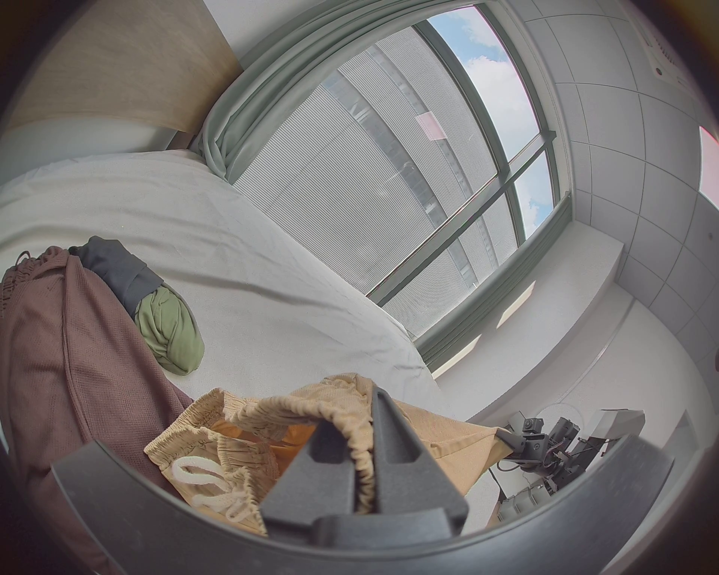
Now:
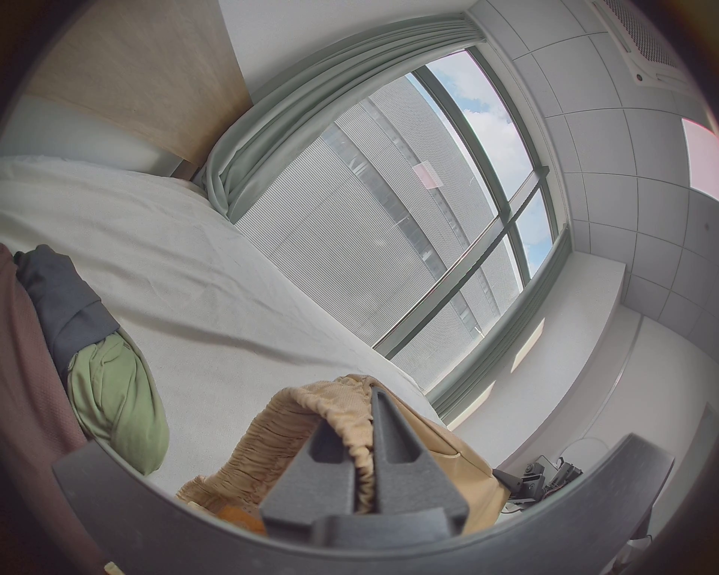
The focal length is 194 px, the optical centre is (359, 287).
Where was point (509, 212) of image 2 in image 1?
[508, 172]
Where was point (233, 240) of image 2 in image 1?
[234, 200]
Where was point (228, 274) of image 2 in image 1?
[234, 232]
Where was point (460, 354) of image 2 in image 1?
[450, 304]
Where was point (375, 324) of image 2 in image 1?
[370, 271]
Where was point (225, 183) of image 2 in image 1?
[221, 147]
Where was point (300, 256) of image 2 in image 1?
[297, 209]
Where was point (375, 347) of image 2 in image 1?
[369, 294]
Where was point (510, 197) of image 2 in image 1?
[511, 158]
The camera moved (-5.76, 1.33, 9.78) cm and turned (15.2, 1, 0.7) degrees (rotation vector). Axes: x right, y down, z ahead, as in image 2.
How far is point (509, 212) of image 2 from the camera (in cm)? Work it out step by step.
In image 1: (508, 172)
Lens distortion: too large to triangulate
Depth by eye ≈ 140.0 cm
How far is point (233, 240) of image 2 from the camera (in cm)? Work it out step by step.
In image 1: (234, 200)
Lens distortion: too large to triangulate
Depth by eye ≈ 69.5 cm
